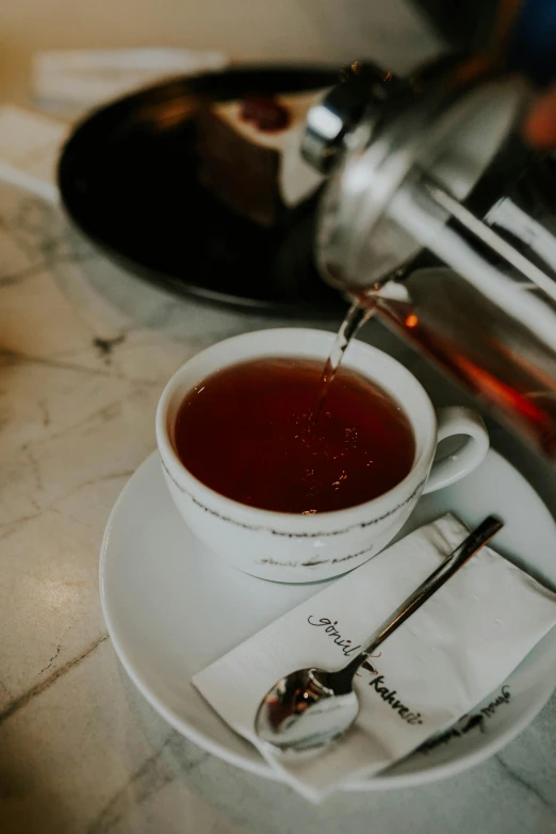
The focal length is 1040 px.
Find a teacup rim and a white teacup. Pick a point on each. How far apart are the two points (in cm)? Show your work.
Teacup rim: pixel (277, 514), depth ≈ 34.3 cm
White teacup: pixel (320, 529), depth ≈ 34.3 cm
Gap across the image ≈ 1.5 cm
Depth gap = 34.3 − 34.3 = 0.0 cm
Straight-line distance = √(gap across the image² + depth gap²) = √(1.5² + 0.0²) = 1.5 cm
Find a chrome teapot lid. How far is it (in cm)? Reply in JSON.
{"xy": [401, 163], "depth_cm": 32.8}
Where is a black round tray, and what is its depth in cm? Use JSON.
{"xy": [177, 210], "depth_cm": 59.3}
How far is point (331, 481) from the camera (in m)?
0.379
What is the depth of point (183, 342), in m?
0.524
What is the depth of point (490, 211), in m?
0.381
